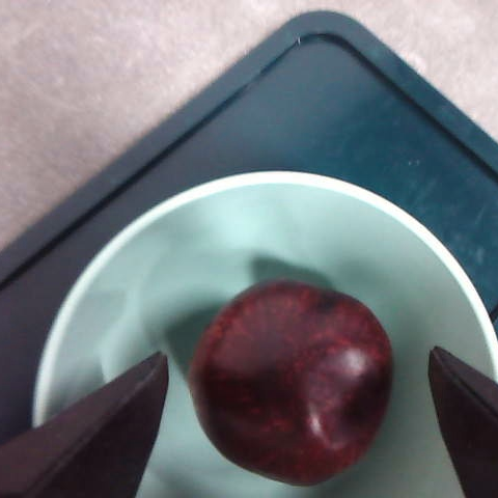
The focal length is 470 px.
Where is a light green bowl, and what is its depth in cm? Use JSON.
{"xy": [271, 206], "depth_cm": 15.7}
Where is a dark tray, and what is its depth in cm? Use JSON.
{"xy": [376, 115], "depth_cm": 21.2}
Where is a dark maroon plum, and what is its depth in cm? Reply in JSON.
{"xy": [293, 384], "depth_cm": 12.1}
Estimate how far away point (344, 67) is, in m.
0.217
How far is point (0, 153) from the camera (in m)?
0.192
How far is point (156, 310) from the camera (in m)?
0.164
